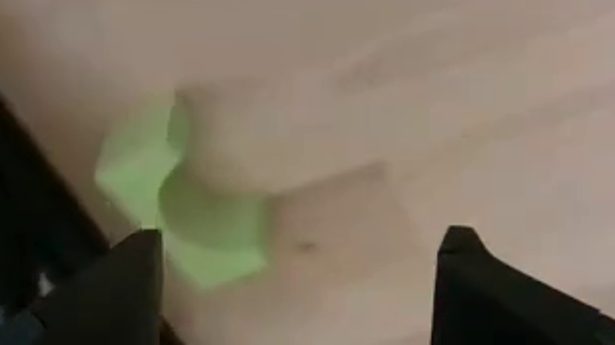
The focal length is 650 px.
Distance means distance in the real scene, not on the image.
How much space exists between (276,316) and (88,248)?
8.9cm

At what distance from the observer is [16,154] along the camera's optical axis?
20.7 centimetres

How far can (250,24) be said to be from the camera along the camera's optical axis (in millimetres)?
199

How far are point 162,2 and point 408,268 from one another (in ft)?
0.471

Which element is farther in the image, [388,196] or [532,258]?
[532,258]

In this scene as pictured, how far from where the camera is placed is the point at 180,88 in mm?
210

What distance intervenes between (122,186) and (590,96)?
0.153 metres

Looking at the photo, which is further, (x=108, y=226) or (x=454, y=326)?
(x=108, y=226)

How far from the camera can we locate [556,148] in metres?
0.236

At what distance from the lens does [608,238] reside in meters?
0.264

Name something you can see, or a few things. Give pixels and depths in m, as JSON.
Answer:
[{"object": "light-green arch block", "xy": [174, 194], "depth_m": 0.213}]

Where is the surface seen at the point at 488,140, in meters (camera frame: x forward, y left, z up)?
(0.232, -0.060, 0.011)

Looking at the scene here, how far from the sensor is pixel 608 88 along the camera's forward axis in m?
0.223

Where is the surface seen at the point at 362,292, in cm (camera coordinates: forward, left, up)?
(27.4, -2.1, -4.9)

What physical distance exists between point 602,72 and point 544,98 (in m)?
0.018

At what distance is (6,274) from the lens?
0.177m

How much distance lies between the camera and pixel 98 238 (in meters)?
0.239

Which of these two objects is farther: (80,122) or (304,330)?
(304,330)
